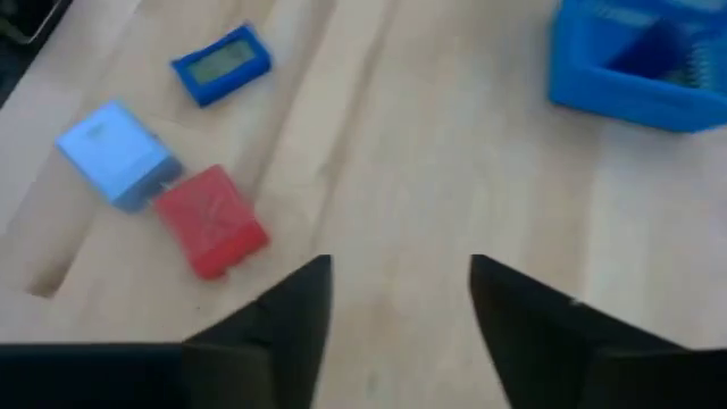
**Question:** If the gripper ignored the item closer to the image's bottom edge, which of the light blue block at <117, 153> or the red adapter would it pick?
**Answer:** the light blue block

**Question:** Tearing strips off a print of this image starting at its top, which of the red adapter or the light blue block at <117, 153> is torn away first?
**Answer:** the light blue block

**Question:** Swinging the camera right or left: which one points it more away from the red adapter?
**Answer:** right

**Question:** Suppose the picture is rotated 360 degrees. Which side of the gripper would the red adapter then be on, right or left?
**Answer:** left

